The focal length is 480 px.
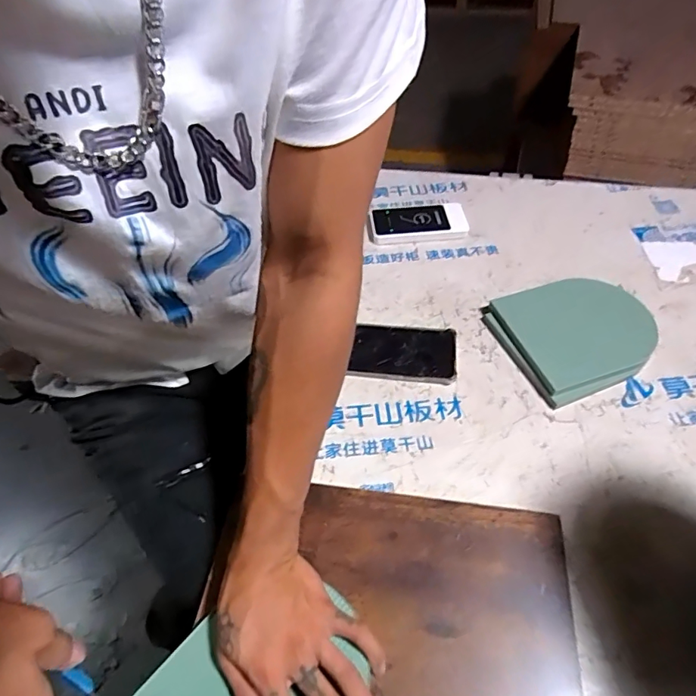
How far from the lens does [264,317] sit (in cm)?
36.2

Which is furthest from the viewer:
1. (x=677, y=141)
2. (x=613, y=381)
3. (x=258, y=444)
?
(x=677, y=141)

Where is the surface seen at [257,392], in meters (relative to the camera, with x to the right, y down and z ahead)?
(-0.069, 0.034, 0.363)

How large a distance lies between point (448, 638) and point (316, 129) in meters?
0.40

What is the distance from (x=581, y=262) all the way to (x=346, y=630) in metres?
0.56

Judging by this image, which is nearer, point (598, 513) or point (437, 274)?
point (598, 513)

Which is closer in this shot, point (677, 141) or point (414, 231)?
point (414, 231)

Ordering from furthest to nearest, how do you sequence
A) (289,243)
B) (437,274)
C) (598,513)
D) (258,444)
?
(437,274) → (598,513) → (258,444) → (289,243)

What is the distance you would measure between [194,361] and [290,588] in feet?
0.73

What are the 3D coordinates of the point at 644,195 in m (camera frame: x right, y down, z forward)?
(0.470, -0.241, 0.756)

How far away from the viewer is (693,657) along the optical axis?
37.1 centimetres

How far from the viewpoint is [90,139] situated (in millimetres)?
212

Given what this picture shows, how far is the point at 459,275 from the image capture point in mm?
670

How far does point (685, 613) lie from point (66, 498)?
1520 millimetres

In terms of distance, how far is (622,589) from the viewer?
413mm

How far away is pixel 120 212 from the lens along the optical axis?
0.770ft

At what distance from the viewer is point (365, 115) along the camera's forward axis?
0.870ft

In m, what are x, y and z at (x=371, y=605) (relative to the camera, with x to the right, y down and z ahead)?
(0.020, 0.226, 0.419)

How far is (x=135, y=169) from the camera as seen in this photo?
22.9 cm

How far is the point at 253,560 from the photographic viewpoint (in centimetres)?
38.3

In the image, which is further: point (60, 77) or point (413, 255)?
point (413, 255)

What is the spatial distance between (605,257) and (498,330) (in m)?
0.22

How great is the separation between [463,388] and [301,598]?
28.9cm
